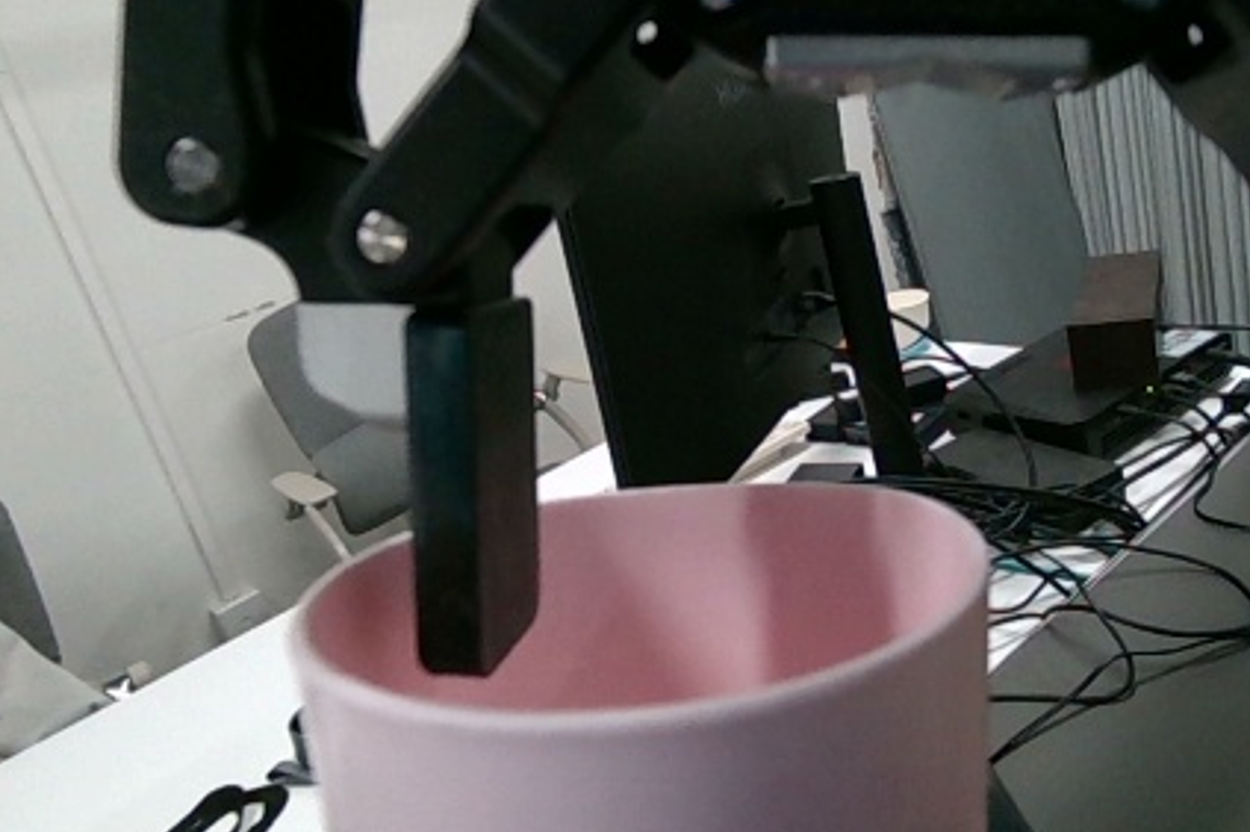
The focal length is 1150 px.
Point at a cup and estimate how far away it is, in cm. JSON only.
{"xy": [653, 806], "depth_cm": 8.4}
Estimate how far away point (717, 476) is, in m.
0.86
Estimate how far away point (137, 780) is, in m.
0.92
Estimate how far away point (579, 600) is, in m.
0.14
